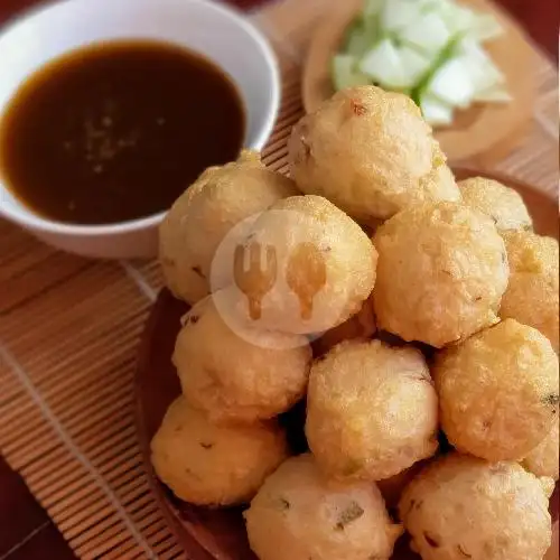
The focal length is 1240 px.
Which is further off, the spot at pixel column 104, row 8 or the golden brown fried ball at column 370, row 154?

The spot at pixel column 104, row 8.

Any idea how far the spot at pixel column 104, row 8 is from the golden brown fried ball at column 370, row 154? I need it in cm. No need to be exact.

19 cm.

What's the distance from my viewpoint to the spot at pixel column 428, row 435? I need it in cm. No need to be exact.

34 cm.

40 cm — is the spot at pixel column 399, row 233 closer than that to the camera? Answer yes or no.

Yes.

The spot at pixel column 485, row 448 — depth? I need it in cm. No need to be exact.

34 cm.

